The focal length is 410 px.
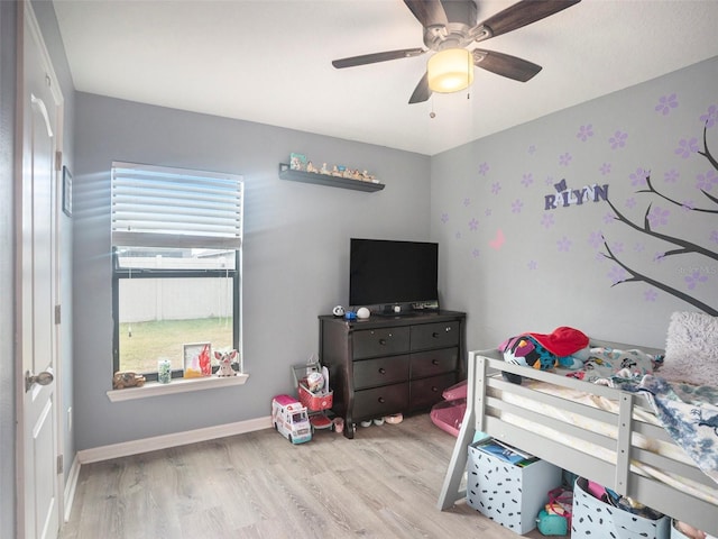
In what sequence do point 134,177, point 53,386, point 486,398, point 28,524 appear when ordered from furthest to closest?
1. point 134,177
2. point 486,398
3. point 53,386
4. point 28,524

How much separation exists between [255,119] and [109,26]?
4.25 ft

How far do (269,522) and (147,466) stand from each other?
109 centimetres

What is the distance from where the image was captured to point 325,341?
351 cm

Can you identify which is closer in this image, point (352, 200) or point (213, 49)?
point (213, 49)

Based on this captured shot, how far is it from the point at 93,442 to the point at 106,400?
284 millimetres

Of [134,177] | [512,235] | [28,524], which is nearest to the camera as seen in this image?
[28,524]

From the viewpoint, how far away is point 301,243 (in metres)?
3.47

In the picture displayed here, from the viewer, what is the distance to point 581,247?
2900mm

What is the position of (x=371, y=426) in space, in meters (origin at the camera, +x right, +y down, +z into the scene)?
(0.11, 1.29, 3.36)

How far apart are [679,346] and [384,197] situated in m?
2.53

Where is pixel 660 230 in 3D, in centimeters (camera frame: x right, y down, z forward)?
(185, -24, 250)

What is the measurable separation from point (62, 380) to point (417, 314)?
2.59m

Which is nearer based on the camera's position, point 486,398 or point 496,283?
point 486,398

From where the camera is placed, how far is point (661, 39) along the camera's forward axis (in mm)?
2078

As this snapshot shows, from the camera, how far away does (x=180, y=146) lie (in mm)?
3000

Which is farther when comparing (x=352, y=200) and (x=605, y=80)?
(x=352, y=200)

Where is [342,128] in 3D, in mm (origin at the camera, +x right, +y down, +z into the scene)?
(-136, -1181, 3418)

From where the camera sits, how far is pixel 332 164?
11.9 feet

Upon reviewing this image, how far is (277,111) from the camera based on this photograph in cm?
305

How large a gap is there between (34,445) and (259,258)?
200cm

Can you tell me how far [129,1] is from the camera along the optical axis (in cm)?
180

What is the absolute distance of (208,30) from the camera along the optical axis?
2.02 metres
